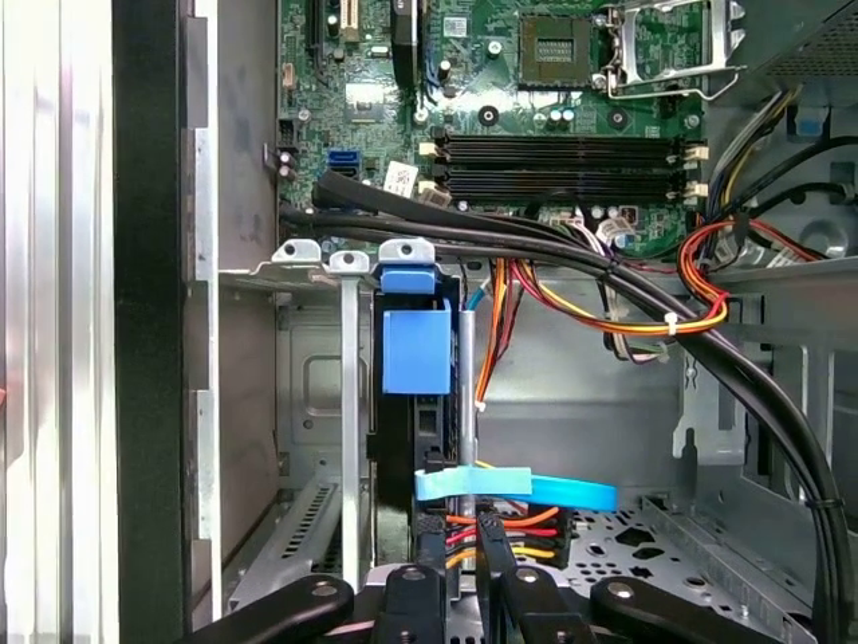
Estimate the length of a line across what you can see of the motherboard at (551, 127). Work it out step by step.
Physical size ~ 24.2 cm
Endpoints: (279, 124), (702, 129)
Size in the image = sqrt((702 - 279)**2 + (129 - 124)**2) = 423 px
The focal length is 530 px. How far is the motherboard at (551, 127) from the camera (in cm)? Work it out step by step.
Depth = focal length * physical size / size in the image = 530 * 24.2 / 423 = 30.3 cm
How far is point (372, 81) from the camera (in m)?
0.302
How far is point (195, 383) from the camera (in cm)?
15.5
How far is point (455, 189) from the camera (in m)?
0.295
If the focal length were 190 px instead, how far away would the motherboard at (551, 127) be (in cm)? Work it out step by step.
Depth = focal length * physical size / size in the image = 190 * 24.2 / 423 = 10.9 cm
